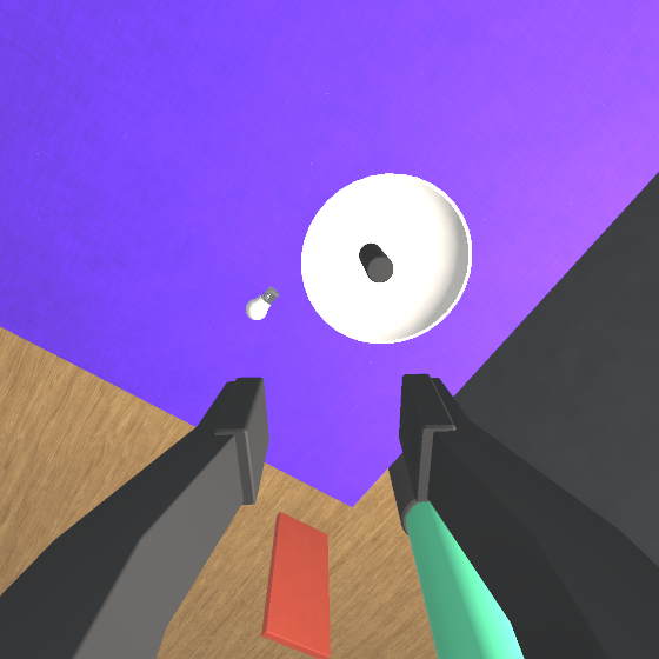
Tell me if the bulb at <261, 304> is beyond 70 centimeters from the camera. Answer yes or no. no
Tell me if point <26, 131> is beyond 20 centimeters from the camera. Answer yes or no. yes
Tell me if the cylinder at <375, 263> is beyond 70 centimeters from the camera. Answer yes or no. no
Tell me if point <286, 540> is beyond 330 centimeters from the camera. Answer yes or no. no
